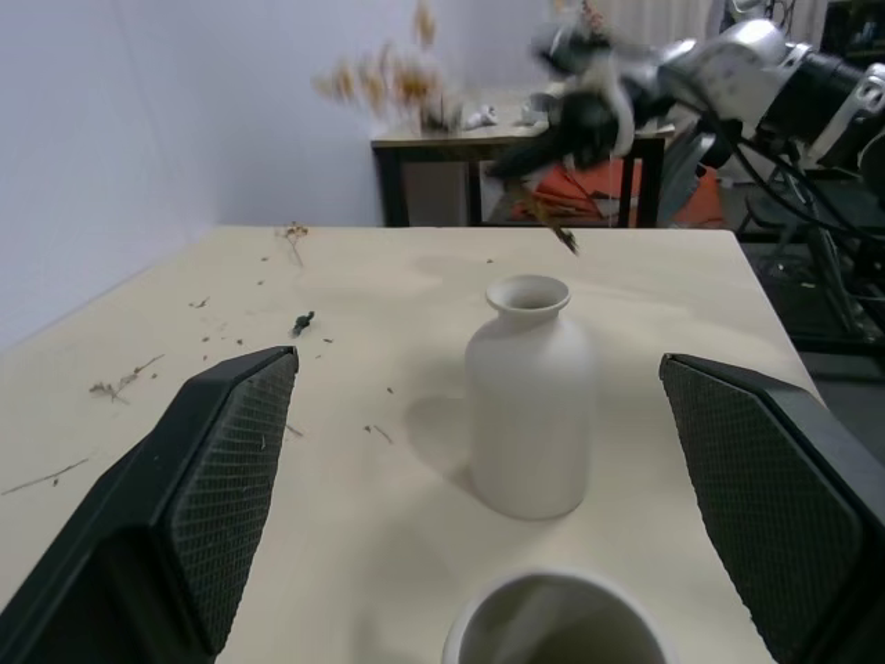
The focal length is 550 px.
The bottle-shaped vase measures 7cm across.
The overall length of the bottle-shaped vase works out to 14cm.
